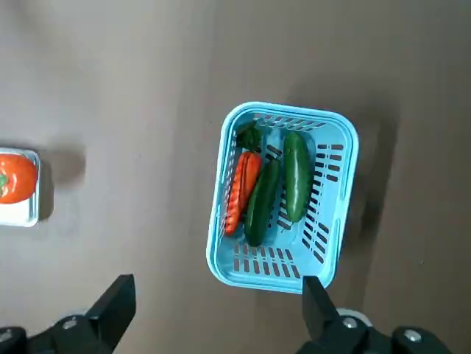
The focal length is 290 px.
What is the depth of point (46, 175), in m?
0.559
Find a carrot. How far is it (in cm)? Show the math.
Pixel: (249, 164)
Endpoints: (226, 233), (253, 152)
Apparent span = sqrt((253 - 226)**2 + (233 - 152)**2) = 85 px
Actual span ~ 16.6 cm
Distance from the camera = focal length * actual span / apparent span = 290 * 16.6 / 85 = 56.6 cm
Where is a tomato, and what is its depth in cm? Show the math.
Pixel: (18, 172)
Endpoints: (18, 155), (18, 201)
Apparent span = 201 - 155 = 46 px
Actual span ~ 7.9 cm
Distance from the camera = focal length * actual span / apparent span = 290 * 7.9 / 46 = 49.8 cm
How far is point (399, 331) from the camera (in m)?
0.097
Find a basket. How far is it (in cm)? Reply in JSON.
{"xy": [299, 250], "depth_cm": 54.5}
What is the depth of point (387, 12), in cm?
53.2
